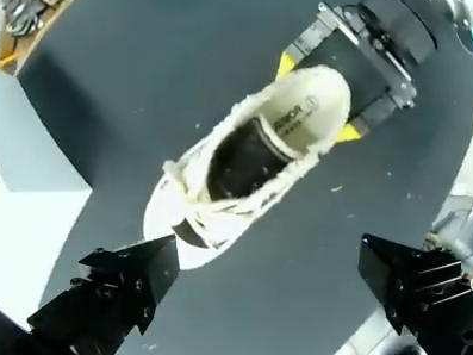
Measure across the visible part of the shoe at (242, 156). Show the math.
Actual size ≈ 7.5 cm
Edge pixels: (215, 126), (281, 198)
Size in the image = sqrt((281 - 215)^2 + (198 - 126)^2) = 98 px
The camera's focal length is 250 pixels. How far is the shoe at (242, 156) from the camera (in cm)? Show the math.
Distance = focal length * actual size / size in the image = 250 * 7.5 / 98 = 19.1 cm
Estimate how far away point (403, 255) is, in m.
0.078
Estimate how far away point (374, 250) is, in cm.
9.0
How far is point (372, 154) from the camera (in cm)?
28.3
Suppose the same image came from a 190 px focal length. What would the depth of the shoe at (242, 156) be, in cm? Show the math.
Distance = focal length * actual size / size in the image = 190 * 7.5 / 98 = 14.5 cm
